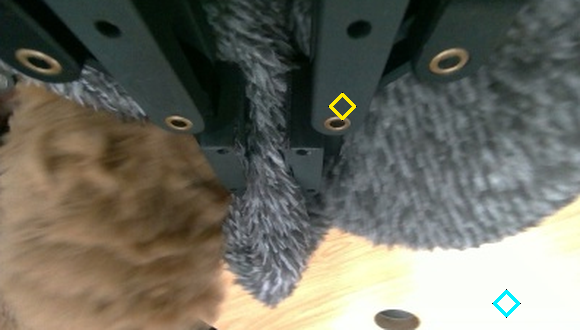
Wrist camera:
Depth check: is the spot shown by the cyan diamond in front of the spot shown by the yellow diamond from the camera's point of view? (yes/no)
No.
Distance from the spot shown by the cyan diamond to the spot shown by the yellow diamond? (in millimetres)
332
